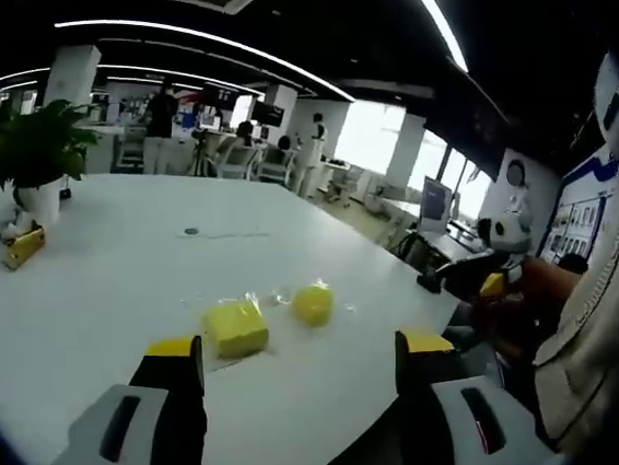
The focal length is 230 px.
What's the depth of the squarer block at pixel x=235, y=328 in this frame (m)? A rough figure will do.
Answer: ~0.30 metres
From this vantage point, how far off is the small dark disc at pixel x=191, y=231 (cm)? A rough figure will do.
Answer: ~58 centimetres
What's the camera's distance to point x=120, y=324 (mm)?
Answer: ~247 millimetres
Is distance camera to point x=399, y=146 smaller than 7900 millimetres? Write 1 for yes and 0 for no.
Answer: 1
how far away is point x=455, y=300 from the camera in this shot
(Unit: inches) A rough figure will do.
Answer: ~27 inches
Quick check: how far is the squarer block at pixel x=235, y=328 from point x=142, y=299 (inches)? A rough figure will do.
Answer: ~7 inches
